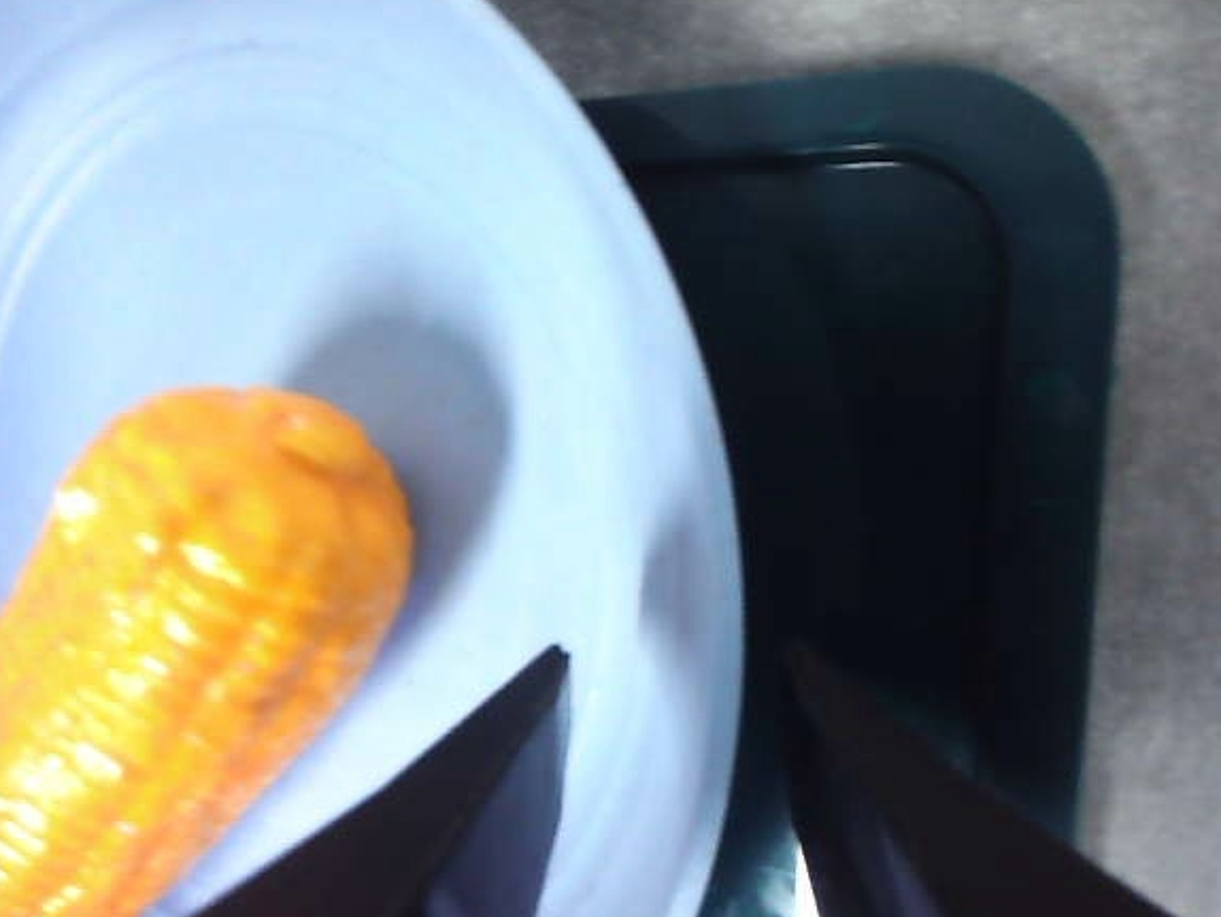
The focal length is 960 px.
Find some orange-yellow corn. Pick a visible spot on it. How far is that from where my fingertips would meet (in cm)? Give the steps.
Where the fingertips would meet: at (679, 674), depth ≈ 12.3 cm
Orange-yellow corn: at (169, 641), depth ≈ 12.6 cm
Forward = object depth - fingertip depth = 12.6 - 12.3 = 0.3 cm
Right of the fingertips ≈ -6.7 cm
Down from the fingertips ≈ -0.4 cm
Distance = √(forward² + right² + down²) = √(0.3² + (-6.7)² + (-0.4)²) = 6.7 cm
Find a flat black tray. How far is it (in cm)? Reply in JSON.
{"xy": [911, 426], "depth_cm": 12.9}
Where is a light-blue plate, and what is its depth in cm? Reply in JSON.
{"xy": [296, 192], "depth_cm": 16.6}
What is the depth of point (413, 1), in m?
0.13
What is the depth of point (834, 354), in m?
0.13
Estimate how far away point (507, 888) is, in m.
0.09
